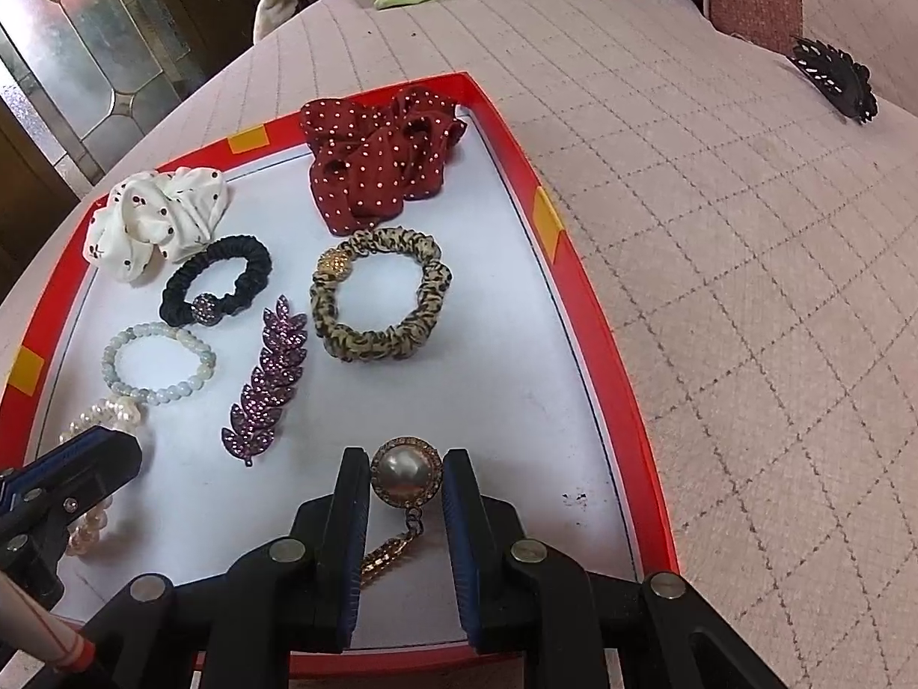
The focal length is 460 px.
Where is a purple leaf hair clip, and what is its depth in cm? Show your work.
Position in the image: (267, 385)
Edge pixels: (250, 375), (295, 391)
Size in pixels = √((295 − 250)² + (391 − 375)²) = 48 px
True size ≈ 1.7 cm
Distance = focal length × true size / size in pixels = 460 × 1.7 / 48 = 16.3 cm
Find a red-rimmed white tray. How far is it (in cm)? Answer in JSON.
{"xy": [604, 366], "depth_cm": 11.6}
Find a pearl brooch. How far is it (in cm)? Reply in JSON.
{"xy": [402, 475], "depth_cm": 12.0}
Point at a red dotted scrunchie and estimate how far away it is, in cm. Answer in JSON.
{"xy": [379, 160], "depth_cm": 18.3}
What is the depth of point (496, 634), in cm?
6.3
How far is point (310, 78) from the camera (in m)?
0.35
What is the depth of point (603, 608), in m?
0.06
